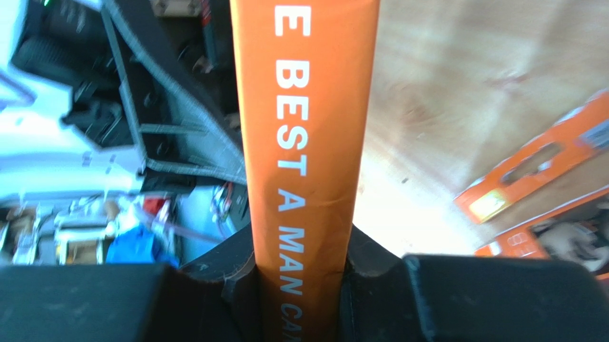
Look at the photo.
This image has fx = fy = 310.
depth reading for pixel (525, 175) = 0.180 m
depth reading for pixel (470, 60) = 0.212 m
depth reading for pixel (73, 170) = 0.393 m
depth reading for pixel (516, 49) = 0.189 m
